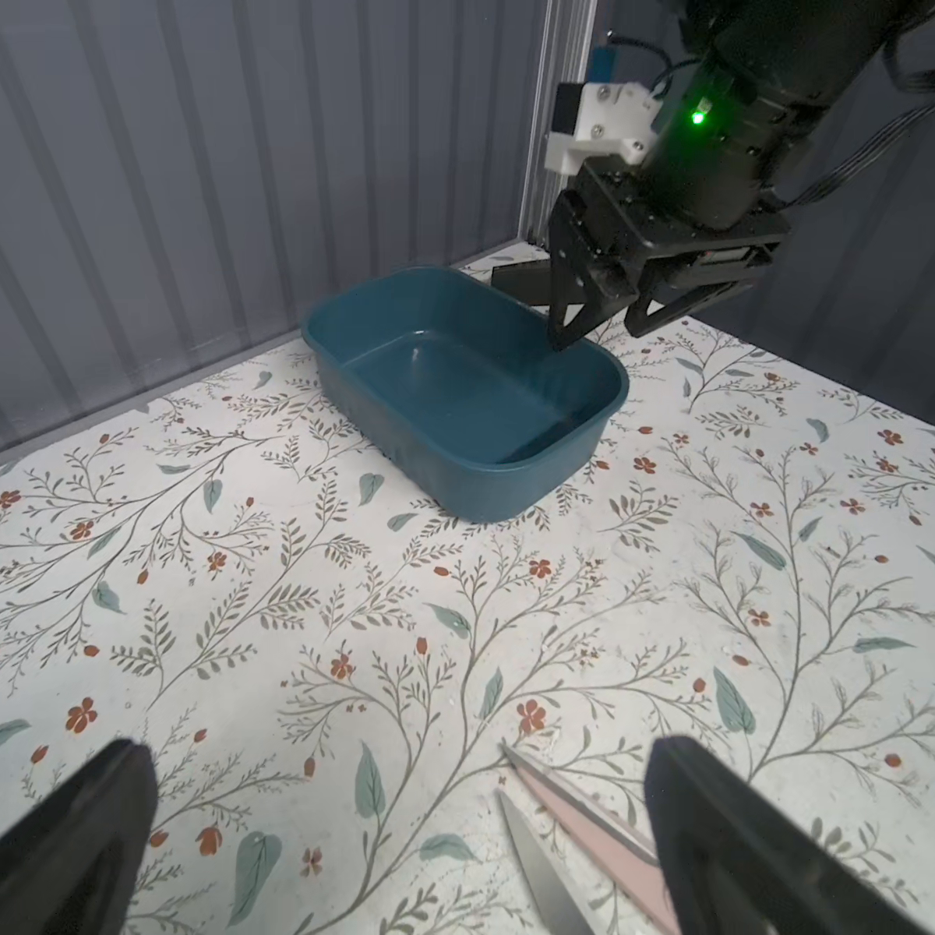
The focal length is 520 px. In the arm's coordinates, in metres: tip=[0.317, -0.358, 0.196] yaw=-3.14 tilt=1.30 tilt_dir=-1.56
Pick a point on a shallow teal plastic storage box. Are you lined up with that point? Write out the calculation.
Shallow teal plastic storage box: pixel (485, 411)
Where the gripper would land if it went straight down: below the picture
Gap right in the picture ~ 0.069 m
Gap up in the picture ~ 0.321 m
Picture right, in the arm's axes = (cos(yaw), sin(yaw)) = (cos(-3.14), sin(-3.14)) = (-1.000, -0.002)
Picture up, in the arm's axes = (-sin(yaw), cos(yaw)) = (0.002, -1.000)
Move = gap right * picture right + gap up * picture up = 0.069 * (-1.000, -0.002) + 0.321 * (0.002, -1.000) = (-0.068, -0.321) m
Target = tip + move = (0.317, -0.358) + (-0.068, -0.321) = (0.249, -0.679) m
Length of the move = sqrt((-0.068)**2 + (-0.321)**2) = 0.328 m
Lined up (within 0.02 m)? 0.328 >= 0.02, so no
